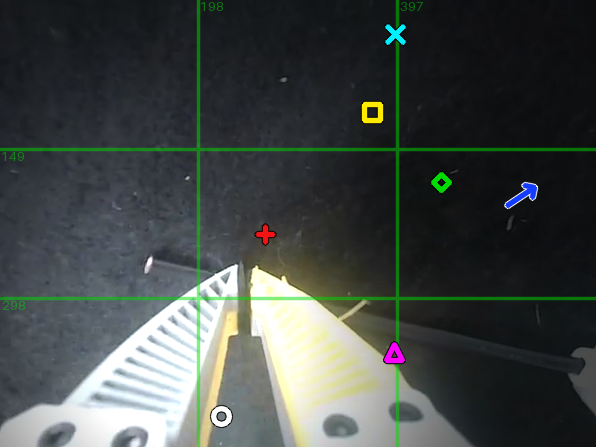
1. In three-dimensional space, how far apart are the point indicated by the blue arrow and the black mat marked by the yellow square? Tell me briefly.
Roughly 4.5 cm.
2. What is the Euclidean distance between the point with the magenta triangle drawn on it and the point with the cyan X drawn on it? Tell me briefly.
Estimated: 8.6 cm.
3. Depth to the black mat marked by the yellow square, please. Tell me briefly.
It's about 9.6 cm away.
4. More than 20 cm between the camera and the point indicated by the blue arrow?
no
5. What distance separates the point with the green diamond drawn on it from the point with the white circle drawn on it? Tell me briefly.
Straight line: 9.9 cm.
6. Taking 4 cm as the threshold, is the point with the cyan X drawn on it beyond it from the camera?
yes
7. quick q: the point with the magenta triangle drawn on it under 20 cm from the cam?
yes
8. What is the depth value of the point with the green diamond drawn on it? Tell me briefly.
About 10.3 cm from the camera.
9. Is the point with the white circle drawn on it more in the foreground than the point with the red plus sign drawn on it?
no
